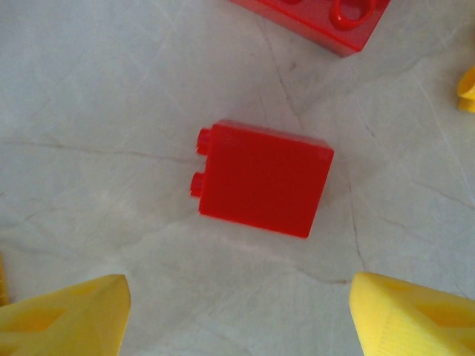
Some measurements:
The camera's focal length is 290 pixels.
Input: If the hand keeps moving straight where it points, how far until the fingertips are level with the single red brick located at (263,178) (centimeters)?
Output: 1.5 centimeters
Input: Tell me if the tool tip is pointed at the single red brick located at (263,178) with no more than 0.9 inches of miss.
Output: nope
